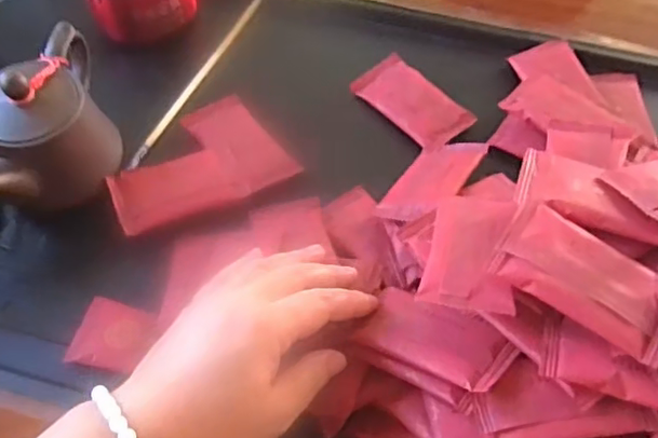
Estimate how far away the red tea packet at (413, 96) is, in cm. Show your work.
Edges: (369, 70), (456, 139)
Real span: about 8.5 cm
Span in the image = sqrt((456 - 369)^2 + (139 - 70)^2) = 111 px
Focal length: about 650 px
Distance = focal length * real span / span in the image = 650 * 8.5 / 111 = 49.8 cm
